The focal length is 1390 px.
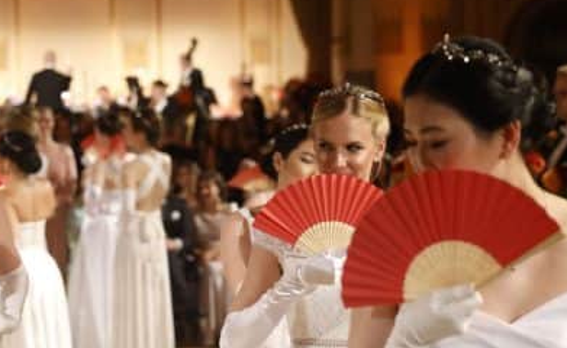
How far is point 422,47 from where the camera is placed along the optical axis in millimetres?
14018

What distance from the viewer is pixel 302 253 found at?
3218 mm

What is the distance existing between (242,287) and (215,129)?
911 centimetres

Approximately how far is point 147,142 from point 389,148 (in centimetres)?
142

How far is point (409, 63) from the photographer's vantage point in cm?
1412

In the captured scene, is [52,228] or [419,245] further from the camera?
[52,228]

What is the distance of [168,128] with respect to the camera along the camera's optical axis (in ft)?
39.2

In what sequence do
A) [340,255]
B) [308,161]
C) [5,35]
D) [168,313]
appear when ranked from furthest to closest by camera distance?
[5,35], [168,313], [308,161], [340,255]

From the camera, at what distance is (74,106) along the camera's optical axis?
1669 cm

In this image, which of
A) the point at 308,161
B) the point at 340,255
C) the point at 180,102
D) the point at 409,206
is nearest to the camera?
the point at 409,206

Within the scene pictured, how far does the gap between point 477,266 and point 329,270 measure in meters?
1.15

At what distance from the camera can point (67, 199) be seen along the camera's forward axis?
29.6 feet

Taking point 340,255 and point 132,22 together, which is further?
point 132,22

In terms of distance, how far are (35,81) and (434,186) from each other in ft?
29.9

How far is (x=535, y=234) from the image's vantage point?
194 cm

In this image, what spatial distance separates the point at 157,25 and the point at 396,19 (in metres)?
4.89

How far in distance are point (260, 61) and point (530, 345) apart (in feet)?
50.5

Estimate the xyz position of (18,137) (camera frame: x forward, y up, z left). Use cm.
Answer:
(628, 17, 120)

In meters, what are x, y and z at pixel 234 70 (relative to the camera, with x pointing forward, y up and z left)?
(17.55, 1.31, 0.63)

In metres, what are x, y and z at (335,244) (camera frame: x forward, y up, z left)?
(3.17, -0.16, -0.12)

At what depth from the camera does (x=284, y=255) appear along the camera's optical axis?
3272mm

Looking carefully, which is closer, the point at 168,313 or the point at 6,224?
the point at 6,224

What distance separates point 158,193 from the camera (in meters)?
8.05
